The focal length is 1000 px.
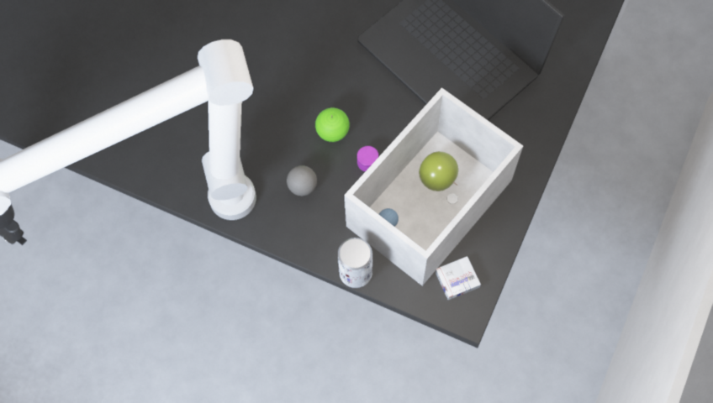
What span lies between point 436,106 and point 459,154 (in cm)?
15.8

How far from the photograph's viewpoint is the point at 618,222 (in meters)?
2.875

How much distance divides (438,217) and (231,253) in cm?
95.5

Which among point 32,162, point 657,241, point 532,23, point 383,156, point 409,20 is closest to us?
point 32,162

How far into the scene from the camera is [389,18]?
2.238 meters

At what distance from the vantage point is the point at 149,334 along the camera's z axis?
277.1cm

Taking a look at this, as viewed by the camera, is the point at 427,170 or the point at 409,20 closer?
the point at 427,170

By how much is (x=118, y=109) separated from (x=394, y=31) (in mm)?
776

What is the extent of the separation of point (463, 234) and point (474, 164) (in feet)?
0.552

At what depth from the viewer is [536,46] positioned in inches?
83.43

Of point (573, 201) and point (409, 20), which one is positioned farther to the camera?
point (573, 201)

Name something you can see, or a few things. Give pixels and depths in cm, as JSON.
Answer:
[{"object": "ball", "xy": [389, 216], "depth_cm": 202.5}, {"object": "box", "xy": [457, 278], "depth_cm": 199.9}]

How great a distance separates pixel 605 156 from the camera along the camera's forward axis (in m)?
2.954

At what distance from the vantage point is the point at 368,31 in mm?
2226

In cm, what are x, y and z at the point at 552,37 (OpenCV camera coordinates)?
(40.4, -33.8, 205.8)

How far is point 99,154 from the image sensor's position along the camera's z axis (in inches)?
84.05

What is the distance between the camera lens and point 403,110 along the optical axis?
2.165 meters

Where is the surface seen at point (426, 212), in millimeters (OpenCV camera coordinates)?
(145, 23, 2072)
